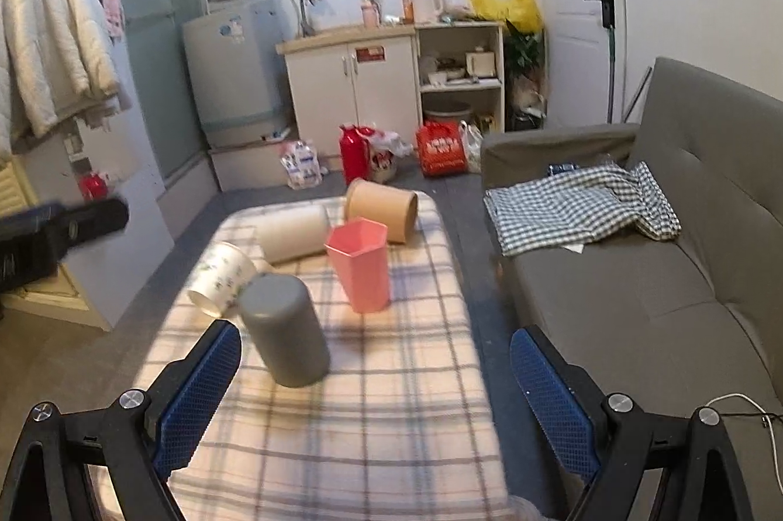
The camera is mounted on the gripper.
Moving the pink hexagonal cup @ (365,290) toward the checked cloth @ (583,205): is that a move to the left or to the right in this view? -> Right
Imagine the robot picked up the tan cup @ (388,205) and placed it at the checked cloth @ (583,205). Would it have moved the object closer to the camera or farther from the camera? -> Farther
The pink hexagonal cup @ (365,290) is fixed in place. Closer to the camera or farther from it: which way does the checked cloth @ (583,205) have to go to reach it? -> Closer
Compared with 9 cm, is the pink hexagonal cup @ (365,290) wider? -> No
